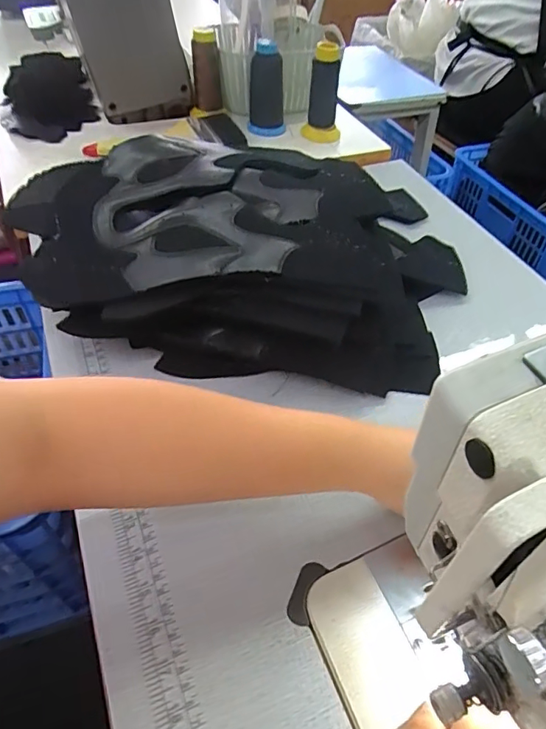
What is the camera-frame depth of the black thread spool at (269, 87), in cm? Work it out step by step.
Edge pixels: (266, 39), (266, 137)
True span across the line of sight ~ 14.7 cm
Apparent span = 137 - 39 = 98 px
Focal length ~ 490 px
Distance from the camera = focal length * true span / apparent span = 490 * 14.7 / 98 = 73.5 cm
